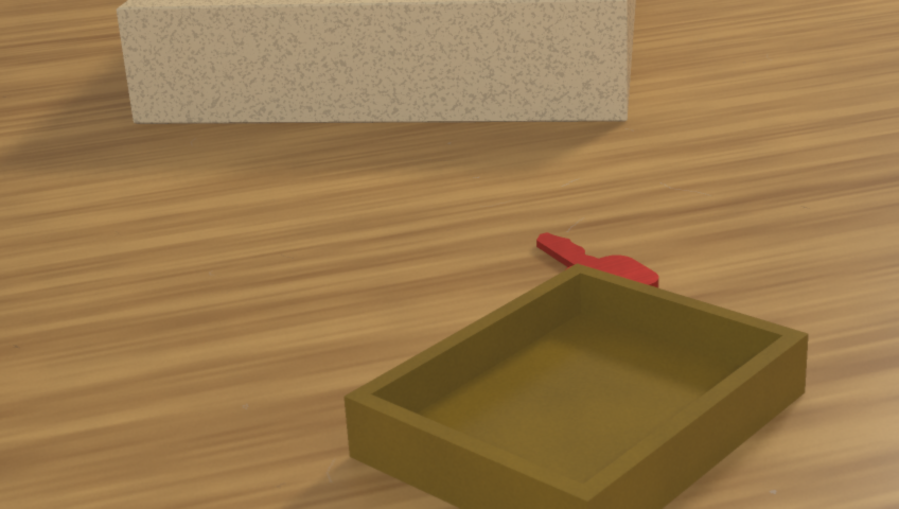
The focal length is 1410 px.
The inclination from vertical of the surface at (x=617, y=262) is 90 deg.
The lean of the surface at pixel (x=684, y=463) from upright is 0 deg.
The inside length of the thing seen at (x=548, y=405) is 78mm.
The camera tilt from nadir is 66 deg.
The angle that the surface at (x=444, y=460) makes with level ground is 90 deg.
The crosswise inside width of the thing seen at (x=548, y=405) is 60mm.
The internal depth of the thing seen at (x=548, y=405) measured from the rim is 12mm.
